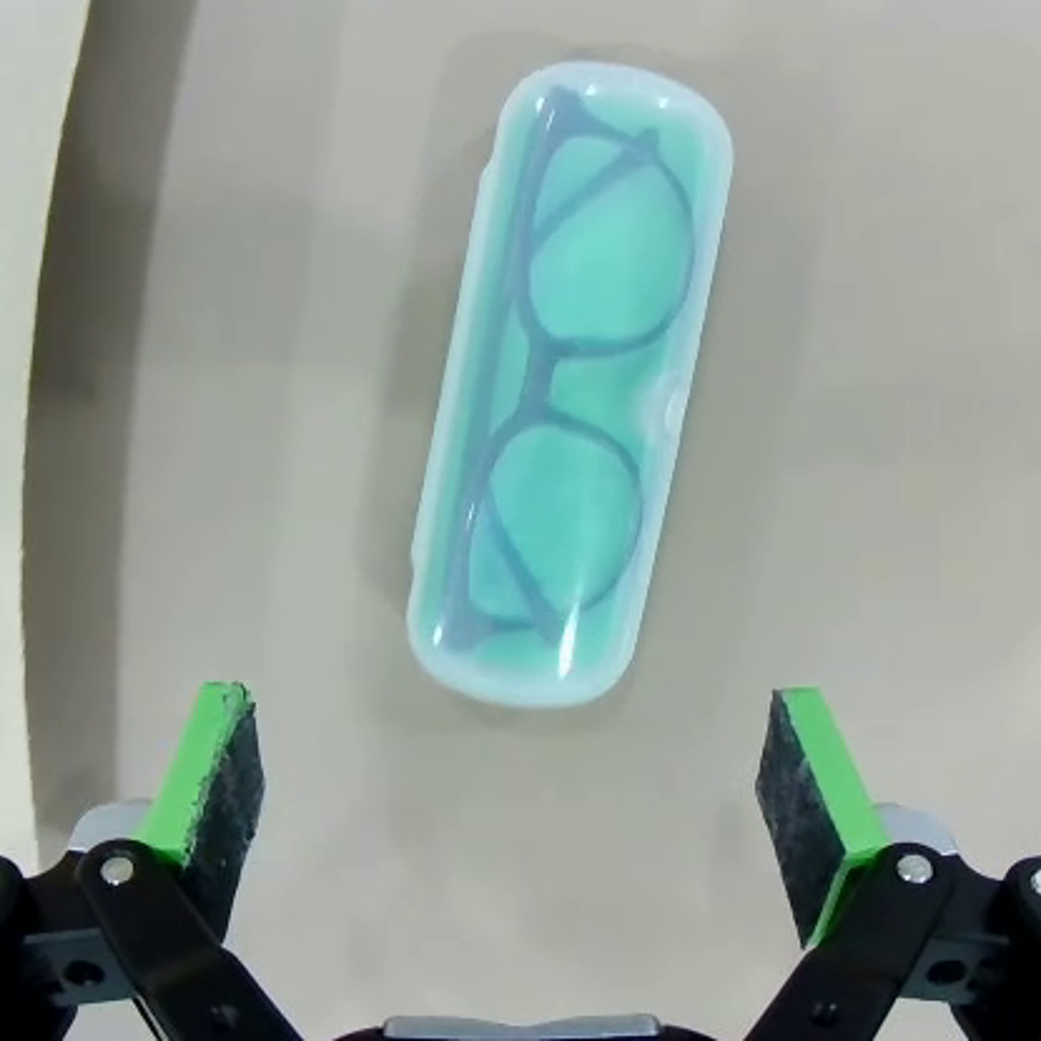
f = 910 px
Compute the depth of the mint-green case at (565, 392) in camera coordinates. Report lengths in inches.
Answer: It's 8.8 in away.
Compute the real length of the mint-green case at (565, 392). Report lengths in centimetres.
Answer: That's around 16.8 cm.
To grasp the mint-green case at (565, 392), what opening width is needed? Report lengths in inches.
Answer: Somewhere near 2.4 in.
